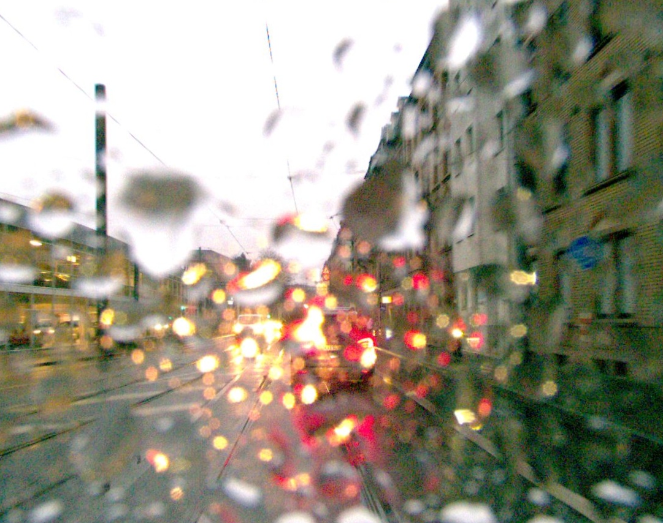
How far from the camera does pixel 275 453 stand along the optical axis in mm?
11235

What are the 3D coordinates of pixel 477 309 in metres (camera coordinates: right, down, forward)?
(5.90, 2.04, 24.66)

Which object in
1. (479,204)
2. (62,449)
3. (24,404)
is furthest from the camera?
(479,204)

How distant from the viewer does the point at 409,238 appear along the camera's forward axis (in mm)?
40026

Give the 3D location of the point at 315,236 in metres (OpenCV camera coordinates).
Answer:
(-1.66, -2.00, 53.65)

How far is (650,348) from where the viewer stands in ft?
41.4

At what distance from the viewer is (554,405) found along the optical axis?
1018 cm

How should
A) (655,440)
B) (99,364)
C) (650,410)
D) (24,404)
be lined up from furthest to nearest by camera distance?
(99,364) → (24,404) → (650,410) → (655,440)

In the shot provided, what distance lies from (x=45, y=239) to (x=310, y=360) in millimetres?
26096

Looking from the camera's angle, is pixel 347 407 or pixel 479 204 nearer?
pixel 347 407

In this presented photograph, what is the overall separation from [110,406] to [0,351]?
19529 mm

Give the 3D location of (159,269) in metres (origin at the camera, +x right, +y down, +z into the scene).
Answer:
(-15.64, 0.79, 52.99)

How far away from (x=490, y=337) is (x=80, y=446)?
1881cm

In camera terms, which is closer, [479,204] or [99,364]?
[479,204]

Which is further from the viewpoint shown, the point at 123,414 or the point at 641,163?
the point at 641,163

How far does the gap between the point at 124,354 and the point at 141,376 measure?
1345 cm

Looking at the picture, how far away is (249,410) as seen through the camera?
1152 cm

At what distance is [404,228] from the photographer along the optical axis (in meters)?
41.1

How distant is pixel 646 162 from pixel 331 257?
4148 cm

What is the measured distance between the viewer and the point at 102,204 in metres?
27.9

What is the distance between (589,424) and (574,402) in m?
0.45

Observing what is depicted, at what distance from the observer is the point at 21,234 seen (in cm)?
3013

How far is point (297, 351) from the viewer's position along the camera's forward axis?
11.9m
